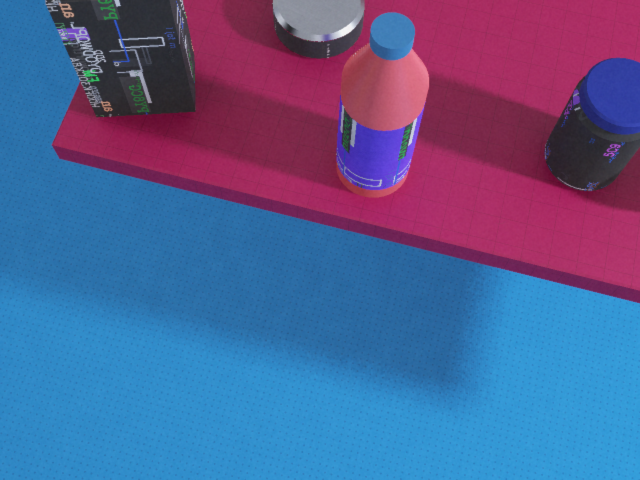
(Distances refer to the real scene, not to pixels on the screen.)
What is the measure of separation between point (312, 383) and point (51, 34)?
0.83m

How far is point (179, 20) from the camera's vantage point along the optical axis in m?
0.67

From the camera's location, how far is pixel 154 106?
739 mm

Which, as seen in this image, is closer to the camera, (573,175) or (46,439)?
(573,175)

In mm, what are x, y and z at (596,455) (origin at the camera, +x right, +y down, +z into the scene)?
(428, 334, 1282)

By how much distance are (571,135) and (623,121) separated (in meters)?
0.05

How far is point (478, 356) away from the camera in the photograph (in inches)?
52.77

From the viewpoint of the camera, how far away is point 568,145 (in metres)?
0.68

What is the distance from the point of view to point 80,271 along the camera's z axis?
1.39 metres

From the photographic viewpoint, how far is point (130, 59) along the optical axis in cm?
67.2

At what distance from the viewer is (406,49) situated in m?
0.56

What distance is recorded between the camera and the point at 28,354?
1332 millimetres

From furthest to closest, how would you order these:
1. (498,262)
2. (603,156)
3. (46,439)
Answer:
(46,439) > (498,262) > (603,156)

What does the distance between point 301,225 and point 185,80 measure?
0.73 m

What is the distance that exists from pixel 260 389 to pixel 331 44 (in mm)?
705

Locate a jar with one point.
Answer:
(597, 127)

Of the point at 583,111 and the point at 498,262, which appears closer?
the point at 583,111

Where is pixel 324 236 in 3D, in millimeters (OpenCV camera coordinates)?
(8, -6, 1418)
